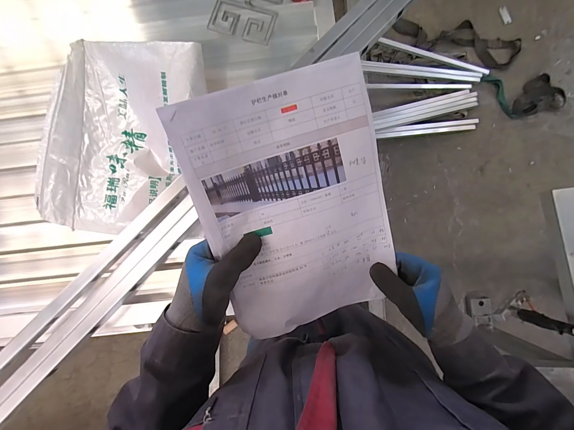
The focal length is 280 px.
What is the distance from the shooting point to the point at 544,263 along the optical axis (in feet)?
3.973

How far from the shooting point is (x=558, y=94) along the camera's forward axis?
146.5 centimetres

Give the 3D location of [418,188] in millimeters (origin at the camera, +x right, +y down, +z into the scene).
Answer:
(658, -133, 1390)

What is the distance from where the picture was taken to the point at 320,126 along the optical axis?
297 mm

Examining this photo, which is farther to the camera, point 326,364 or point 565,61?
point 565,61

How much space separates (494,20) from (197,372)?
214.2 centimetres

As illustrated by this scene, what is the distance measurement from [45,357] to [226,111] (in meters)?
0.692

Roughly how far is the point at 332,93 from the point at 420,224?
1.234 metres

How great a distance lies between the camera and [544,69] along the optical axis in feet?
4.913

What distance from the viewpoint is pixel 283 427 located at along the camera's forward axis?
0.209 meters

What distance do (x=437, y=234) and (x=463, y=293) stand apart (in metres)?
0.292

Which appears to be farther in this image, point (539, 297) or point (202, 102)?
point (539, 297)

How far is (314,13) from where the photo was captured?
0.737 metres

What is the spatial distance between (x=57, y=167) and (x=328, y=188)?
2.203 ft

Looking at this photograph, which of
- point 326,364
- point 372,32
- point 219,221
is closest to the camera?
point 326,364

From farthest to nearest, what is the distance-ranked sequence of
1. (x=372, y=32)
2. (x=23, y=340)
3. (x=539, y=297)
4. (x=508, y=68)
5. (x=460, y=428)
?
(x=508, y=68), (x=539, y=297), (x=372, y=32), (x=23, y=340), (x=460, y=428)

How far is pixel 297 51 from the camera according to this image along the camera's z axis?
747mm

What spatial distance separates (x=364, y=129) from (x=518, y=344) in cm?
125.4

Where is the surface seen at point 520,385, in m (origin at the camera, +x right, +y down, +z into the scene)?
(0.264, 0.193, 0.314)

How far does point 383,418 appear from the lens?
21.5 centimetres

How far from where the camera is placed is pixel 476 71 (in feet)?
4.724

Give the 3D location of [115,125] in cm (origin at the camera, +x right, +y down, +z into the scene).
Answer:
(-41.5, -21.6, 67.1)

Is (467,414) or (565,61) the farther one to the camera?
(565,61)
